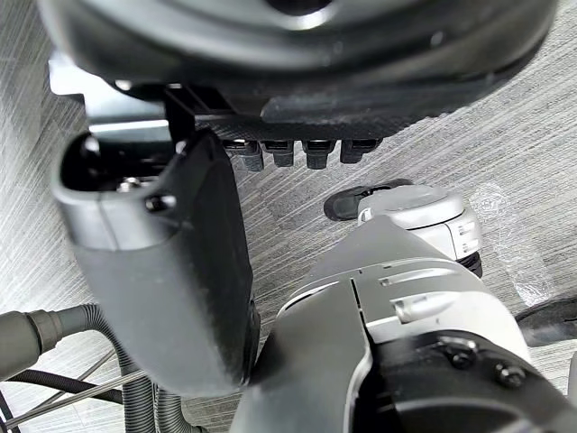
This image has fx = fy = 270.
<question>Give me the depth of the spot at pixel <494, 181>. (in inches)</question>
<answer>Approximately 21.6 in.</answer>
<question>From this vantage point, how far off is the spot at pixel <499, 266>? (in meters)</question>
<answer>Roughly 0.574 m from the viewpoint.</answer>
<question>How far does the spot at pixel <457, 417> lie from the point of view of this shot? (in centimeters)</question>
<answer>Maybe 6.8 cm.</answer>
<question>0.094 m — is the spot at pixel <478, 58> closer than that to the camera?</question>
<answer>yep</answer>
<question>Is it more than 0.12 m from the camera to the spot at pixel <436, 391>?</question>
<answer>nope</answer>
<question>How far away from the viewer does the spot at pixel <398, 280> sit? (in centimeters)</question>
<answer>About 11.8 cm from the camera.</answer>
